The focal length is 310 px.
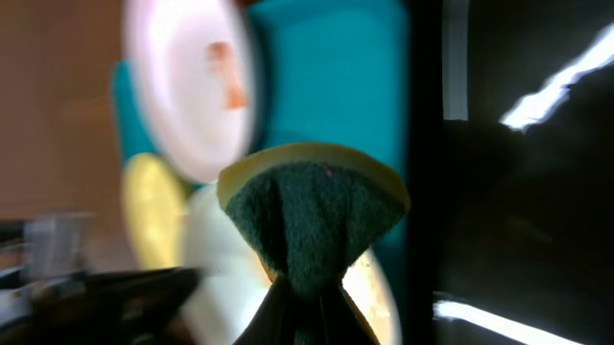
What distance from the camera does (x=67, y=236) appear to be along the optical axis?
202 millimetres

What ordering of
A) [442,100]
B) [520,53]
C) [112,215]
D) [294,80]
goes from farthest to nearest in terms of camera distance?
1. [112,215]
2. [294,80]
3. [442,100]
4. [520,53]

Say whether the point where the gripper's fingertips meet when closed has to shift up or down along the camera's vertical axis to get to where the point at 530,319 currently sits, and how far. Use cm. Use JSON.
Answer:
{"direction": "down", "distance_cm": 3.3}

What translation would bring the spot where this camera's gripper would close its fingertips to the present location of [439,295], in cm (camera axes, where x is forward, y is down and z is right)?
(7.3, 3.3, 7.4)

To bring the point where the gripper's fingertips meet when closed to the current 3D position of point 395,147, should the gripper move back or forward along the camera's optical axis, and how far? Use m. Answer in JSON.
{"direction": "forward", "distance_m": 0.079}

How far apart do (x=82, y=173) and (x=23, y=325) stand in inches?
21.92

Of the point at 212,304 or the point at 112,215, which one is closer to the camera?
the point at 212,304

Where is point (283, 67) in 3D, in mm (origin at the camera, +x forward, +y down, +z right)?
(222, -74, -15)

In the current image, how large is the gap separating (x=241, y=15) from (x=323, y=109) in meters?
0.086

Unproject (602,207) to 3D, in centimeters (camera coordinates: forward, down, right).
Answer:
(11.9, 1.4, 11.5)

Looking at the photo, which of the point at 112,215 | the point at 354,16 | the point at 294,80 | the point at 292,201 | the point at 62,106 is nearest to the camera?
the point at 292,201

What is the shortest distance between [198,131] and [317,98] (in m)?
0.149

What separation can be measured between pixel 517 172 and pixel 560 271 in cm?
4.5

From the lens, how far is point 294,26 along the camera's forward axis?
209mm

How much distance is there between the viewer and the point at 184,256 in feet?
0.922

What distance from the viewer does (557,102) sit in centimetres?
12.3

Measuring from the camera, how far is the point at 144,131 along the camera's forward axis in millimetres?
403

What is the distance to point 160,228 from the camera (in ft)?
1.382

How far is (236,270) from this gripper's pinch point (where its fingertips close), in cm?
20.3

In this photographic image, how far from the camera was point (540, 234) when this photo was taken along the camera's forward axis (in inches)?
5.26

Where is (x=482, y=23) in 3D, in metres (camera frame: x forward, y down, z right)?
(0.135, -0.065, 0.078)

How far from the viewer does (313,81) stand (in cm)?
20.6

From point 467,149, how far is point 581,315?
0.082 m

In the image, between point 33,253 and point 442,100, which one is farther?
point 33,253

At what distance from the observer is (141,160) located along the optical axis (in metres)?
0.401

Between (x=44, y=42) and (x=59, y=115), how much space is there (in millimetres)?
161
